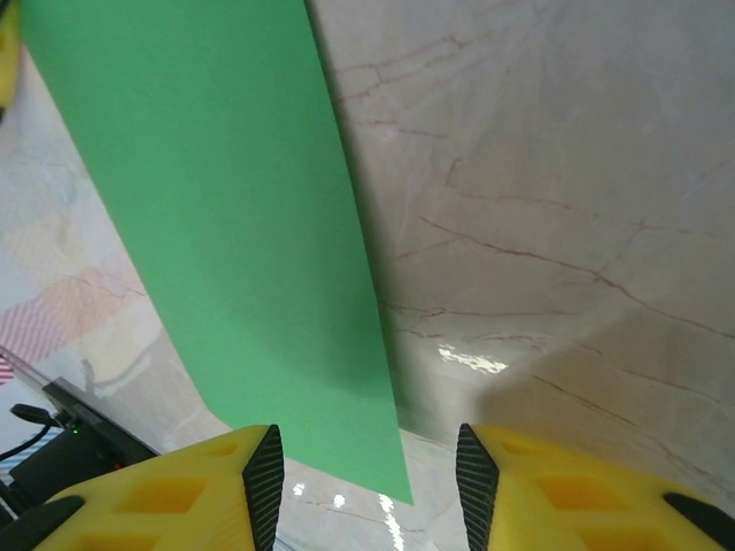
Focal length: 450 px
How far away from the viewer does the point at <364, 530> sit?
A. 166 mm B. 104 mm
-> A
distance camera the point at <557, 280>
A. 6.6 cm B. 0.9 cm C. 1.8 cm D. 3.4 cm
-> A
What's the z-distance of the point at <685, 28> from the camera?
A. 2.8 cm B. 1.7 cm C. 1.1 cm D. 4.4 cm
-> D
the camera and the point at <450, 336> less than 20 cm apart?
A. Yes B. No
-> A
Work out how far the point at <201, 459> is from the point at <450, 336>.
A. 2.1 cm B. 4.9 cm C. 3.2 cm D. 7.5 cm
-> B
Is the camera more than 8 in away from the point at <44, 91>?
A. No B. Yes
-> A
